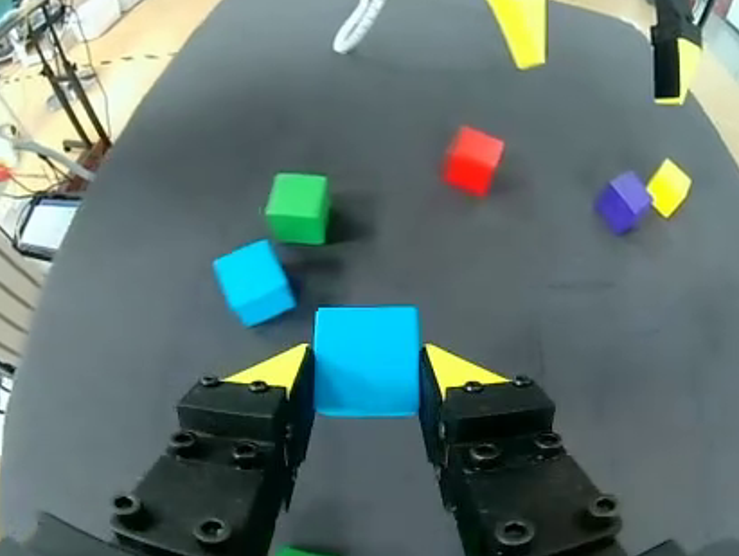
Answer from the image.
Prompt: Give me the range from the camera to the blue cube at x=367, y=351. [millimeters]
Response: 107mm.

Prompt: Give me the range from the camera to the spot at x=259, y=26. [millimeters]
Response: 351mm.

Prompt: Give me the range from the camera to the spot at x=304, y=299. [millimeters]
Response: 213mm.

